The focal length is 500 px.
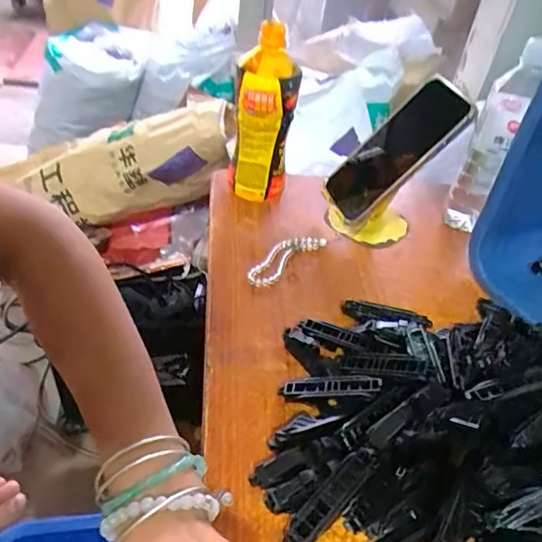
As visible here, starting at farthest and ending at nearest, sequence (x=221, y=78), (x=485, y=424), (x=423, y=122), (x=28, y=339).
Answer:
(x=221, y=78)
(x=28, y=339)
(x=423, y=122)
(x=485, y=424)

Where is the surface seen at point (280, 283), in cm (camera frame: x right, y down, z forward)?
(1.0, 1.2, 49.9)

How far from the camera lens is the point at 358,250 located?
1.815 ft

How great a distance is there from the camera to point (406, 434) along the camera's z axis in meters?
0.345

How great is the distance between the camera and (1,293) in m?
1.216

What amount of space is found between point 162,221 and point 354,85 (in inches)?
19.07

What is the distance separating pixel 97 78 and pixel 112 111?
0.089m

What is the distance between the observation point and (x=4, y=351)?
3.491ft

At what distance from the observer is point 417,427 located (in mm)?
344

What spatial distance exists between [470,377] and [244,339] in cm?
18.6

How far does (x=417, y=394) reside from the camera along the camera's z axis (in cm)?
36.2

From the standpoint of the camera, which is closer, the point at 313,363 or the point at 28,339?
the point at 313,363

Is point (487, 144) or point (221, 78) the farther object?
point (221, 78)

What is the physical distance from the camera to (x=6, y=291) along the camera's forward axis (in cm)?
121.8

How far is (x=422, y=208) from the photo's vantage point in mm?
662

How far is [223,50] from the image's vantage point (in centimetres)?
129.5

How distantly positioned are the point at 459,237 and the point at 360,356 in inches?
10.69

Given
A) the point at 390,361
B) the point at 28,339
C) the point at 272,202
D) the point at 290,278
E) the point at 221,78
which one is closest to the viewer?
the point at 390,361

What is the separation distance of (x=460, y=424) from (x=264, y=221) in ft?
1.041

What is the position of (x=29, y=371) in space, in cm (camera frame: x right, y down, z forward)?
(-50.8, 21.2, 104.7)

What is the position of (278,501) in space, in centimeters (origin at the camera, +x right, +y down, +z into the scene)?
(0.5, 15.0, 32.4)

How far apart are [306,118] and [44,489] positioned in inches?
34.36

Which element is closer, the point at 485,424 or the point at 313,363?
the point at 485,424
